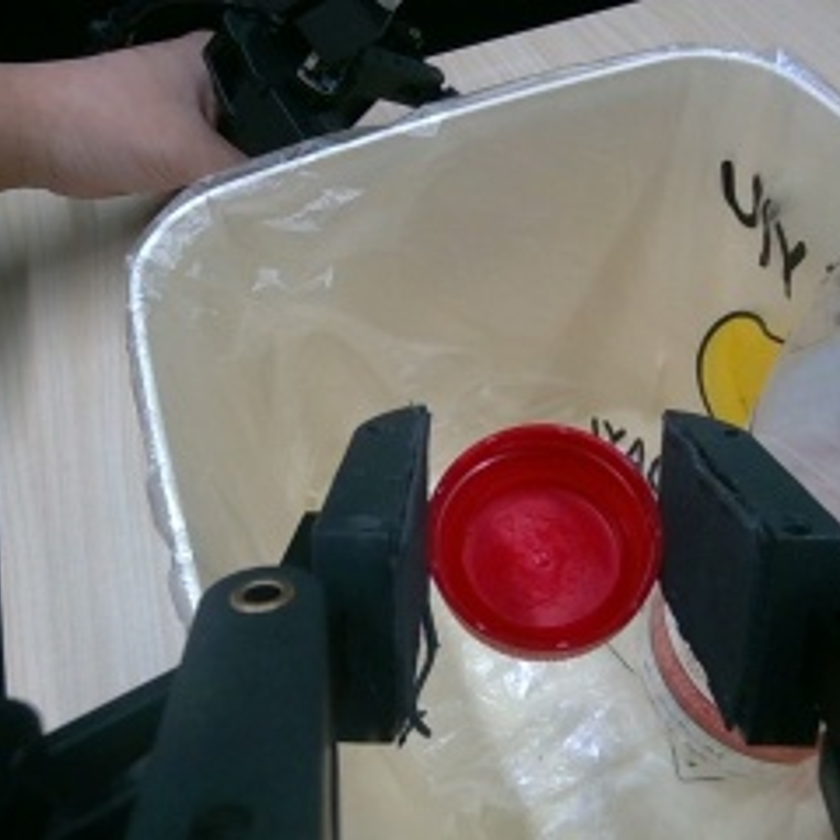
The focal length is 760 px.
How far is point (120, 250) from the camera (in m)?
0.362
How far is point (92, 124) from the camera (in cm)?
29.5
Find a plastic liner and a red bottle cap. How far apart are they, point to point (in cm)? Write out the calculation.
Plastic liner: at (264, 330), depth ≈ 18.0 cm
Red bottle cap: at (544, 561), depth ≈ 10.0 cm
Gap in the image plane ≈ 7.1 cm
Depth gap = 18.0 − 10.0 = 8.0 cm
Straight-line distance = √(gap in the image plane² + depth gap²) = √(7.1² + 8.0²) = 10.7 cm
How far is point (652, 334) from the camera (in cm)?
25.1
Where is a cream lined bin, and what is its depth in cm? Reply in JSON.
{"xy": [159, 376], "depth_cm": 13.5}
